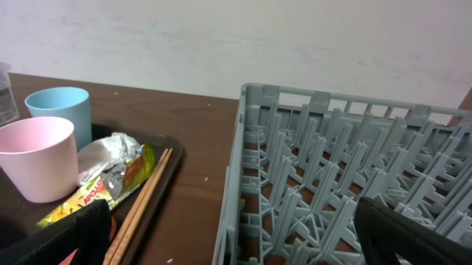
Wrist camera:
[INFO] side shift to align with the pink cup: 19.9 cm to the left
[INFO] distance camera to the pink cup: 23.4 cm
